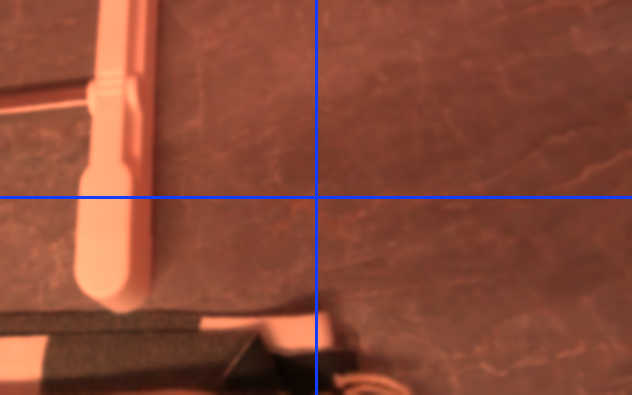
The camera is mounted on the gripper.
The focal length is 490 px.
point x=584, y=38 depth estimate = 34.7 centimeters
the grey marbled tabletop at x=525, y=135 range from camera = 32.3 centimeters
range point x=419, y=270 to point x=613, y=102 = 13.5 centimeters
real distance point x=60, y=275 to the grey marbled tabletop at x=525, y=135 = 27.9 centimeters
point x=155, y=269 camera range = 27.9 centimeters
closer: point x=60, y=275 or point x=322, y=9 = Point x=60, y=275
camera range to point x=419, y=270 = 29.1 centimeters
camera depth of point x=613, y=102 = 33.3 centimeters
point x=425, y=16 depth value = 34.8 centimeters
